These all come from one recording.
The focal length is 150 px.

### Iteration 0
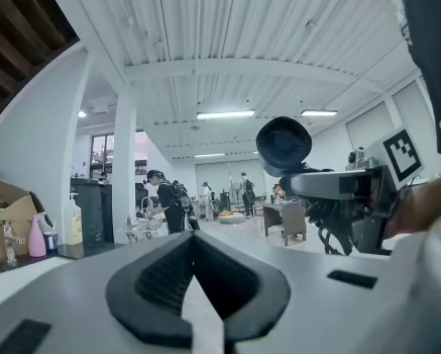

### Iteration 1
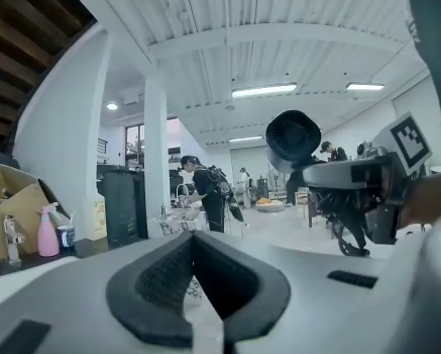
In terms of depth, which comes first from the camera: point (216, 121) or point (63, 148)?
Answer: Between point (63, 148) and point (216, 121), the nearer to the camera turns out to be point (63, 148).
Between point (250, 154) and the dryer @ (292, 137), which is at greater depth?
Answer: Between point (250, 154) and the dryer @ (292, 137), the object deeper in the scene is point (250, 154).
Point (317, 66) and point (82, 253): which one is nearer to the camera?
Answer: Weighing point (317, 66) against point (82, 253) for camera distance, the nearer is point (82, 253).
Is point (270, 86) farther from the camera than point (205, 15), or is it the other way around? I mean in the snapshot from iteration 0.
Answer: As for point (270, 86) and point (205, 15), the farther away is point (270, 86).
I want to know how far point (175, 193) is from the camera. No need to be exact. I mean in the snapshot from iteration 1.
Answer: The camera sees point (175, 193) at a depth of 2.6 m.
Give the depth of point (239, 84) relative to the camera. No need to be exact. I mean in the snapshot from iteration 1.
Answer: The depth of point (239, 84) is 2.6 m.
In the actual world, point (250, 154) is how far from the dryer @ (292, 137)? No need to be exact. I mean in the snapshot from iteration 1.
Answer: A straight line from point (250, 154) to the dryer @ (292, 137) would be 4.7 m long.
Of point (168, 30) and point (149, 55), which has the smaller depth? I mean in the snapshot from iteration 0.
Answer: Between point (149, 55) and point (168, 30), the nearer to the camera turns out to be point (168, 30).
